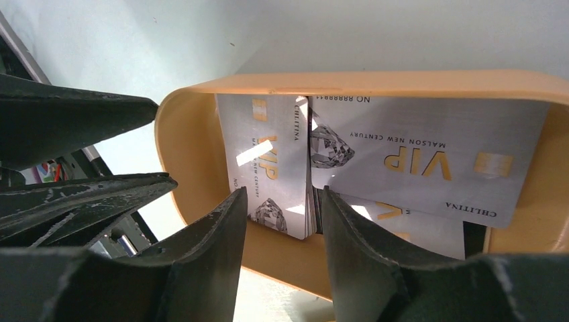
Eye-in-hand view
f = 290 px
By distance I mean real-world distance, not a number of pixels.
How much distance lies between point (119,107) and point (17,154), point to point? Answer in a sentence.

The vector from point (119,107) to point (17,154) has a length of 2.2 inches.

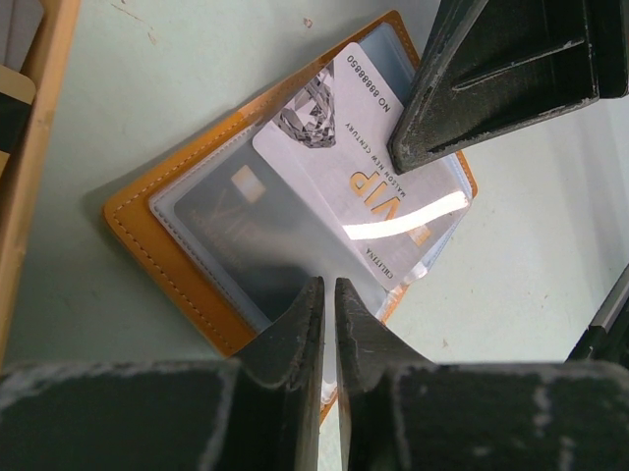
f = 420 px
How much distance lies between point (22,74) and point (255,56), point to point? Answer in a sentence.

The vector from point (22,74) to point (255,56) has a length of 3.0 inches.

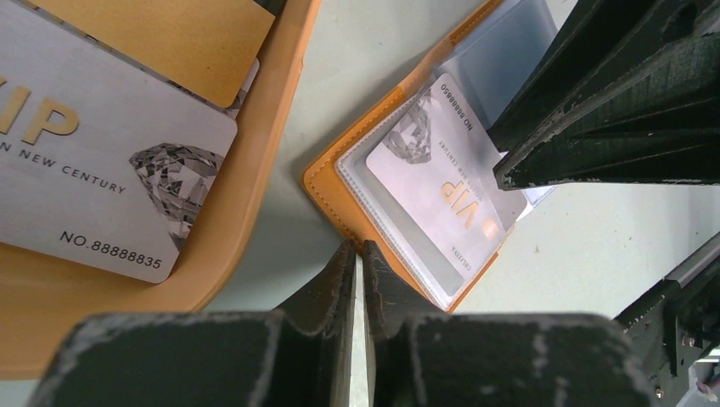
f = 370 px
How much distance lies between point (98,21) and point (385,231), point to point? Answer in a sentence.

The vector from point (98,21) to point (385,231) has a length of 4.5 inches.

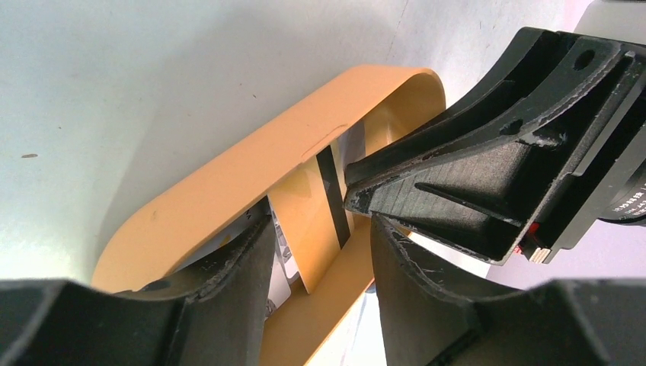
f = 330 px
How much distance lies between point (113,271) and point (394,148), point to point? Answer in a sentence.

The vector from point (113,271) to point (394,148) has a length of 5.0 inches.

